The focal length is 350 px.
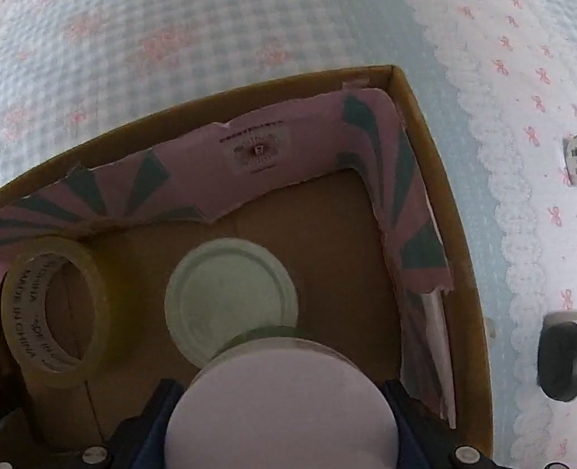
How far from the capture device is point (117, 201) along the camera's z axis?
16.2cm

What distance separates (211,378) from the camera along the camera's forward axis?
0.277ft

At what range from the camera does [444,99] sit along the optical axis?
207 millimetres

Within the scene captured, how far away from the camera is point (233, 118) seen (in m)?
0.12

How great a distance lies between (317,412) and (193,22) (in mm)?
279

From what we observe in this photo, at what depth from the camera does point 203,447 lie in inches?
3.10

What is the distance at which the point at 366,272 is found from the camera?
0.632 feet

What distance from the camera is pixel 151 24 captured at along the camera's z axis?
0.775 feet

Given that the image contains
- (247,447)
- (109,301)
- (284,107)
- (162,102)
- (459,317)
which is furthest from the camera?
(162,102)

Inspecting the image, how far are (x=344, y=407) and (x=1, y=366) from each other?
261 millimetres

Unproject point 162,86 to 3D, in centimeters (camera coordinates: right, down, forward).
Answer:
(-9.0, -11.2, 22.5)

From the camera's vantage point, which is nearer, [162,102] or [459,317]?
[459,317]

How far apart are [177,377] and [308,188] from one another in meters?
0.14

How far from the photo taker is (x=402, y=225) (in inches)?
5.76

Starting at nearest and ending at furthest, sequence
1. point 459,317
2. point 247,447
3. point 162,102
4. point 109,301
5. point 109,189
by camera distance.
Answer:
1. point 247,447
2. point 459,317
3. point 109,189
4. point 109,301
5. point 162,102

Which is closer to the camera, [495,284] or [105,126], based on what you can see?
[495,284]

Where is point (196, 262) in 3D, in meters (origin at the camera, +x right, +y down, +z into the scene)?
(-0.044, 0.013, 0.161)

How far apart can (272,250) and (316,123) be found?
8.3 cm

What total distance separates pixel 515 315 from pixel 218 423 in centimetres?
19.4

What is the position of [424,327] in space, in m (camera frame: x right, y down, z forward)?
(0.054, 0.035, 0.126)

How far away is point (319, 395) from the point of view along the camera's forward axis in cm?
8.4

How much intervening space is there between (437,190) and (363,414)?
0.07 metres

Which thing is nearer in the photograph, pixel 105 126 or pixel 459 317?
pixel 459 317
